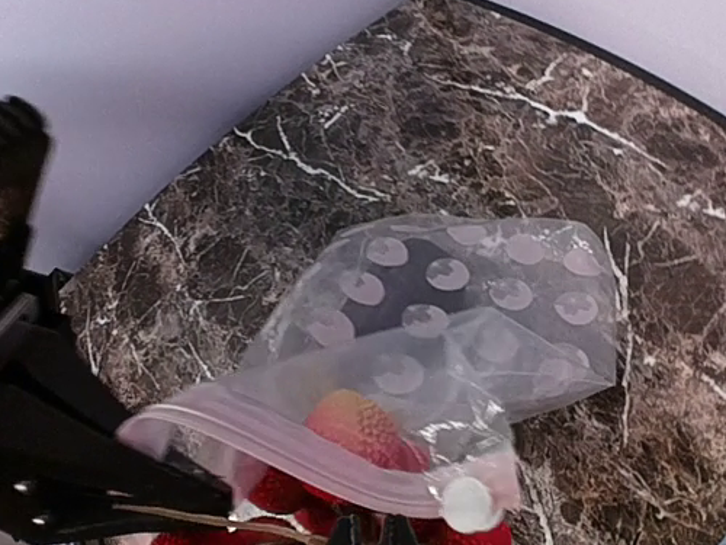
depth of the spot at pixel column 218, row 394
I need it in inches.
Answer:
About 5.0 in
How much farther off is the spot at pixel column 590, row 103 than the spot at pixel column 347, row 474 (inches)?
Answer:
About 12.3 in
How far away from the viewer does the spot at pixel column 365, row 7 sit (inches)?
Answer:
About 26.6 in
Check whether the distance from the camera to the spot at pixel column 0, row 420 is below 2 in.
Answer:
No
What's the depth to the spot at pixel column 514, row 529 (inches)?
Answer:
About 11.4 in
